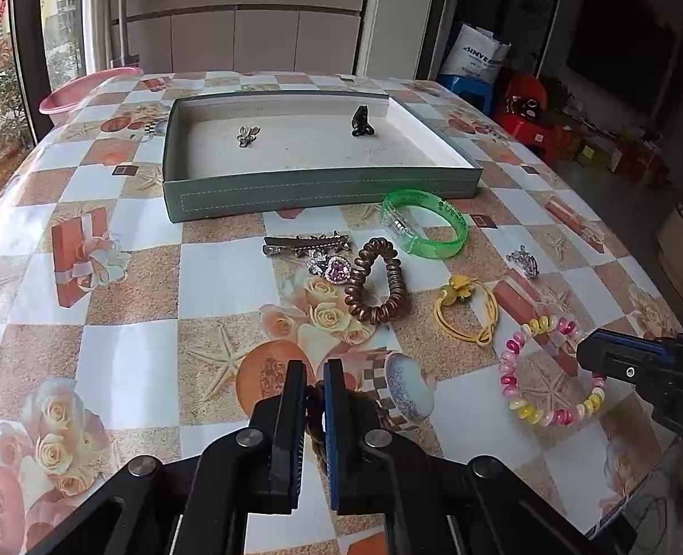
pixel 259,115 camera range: 40 cm
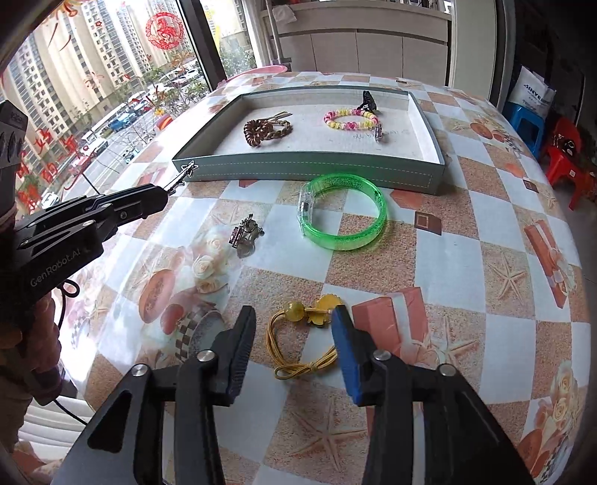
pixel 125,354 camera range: 15 cm
